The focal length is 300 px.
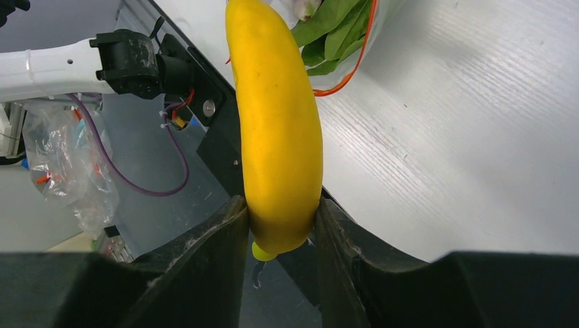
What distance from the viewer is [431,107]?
0.315 metres

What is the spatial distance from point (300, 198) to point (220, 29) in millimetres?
444

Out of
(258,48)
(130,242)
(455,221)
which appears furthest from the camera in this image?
(130,242)

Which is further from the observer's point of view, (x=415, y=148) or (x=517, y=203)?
(x=415, y=148)

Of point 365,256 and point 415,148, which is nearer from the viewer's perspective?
point 365,256

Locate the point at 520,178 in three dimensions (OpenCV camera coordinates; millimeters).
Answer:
(222, 14, 277)

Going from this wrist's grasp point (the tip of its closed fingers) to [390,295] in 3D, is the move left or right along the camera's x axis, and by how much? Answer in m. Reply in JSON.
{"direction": "right", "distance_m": 0.020}

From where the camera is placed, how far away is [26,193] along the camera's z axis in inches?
59.76

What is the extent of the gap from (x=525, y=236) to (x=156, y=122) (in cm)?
62.4

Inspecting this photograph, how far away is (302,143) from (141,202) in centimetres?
66.1

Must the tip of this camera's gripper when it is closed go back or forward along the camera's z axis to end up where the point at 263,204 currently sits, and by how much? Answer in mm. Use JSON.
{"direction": "back", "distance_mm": 26}

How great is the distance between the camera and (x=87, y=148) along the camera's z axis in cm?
74.9

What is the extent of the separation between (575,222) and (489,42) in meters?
0.180

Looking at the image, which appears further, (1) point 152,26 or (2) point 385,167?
(1) point 152,26

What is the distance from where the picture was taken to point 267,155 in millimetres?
121

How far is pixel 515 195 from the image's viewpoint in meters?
0.280

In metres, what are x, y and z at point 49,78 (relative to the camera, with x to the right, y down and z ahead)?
(-0.318, -0.112, 0.390)

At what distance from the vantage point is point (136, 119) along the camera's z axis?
2.154 feet

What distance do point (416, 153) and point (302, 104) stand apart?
9.59 inches

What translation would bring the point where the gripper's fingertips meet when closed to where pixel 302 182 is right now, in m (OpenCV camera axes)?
(0.009, -0.010, -0.024)

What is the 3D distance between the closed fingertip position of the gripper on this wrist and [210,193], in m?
0.408

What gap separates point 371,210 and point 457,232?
9.5 centimetres

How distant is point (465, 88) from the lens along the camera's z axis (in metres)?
0.296

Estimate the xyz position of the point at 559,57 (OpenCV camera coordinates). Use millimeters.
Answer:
(238, -92, 254)

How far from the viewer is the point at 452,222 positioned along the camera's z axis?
31.4 cm

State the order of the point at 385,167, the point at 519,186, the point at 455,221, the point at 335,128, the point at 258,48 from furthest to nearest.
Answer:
the point at 335,128, the point at 385,167, the point at 455,221, the point at 519,186, the point at 258,48

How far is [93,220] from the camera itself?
78.6 cm
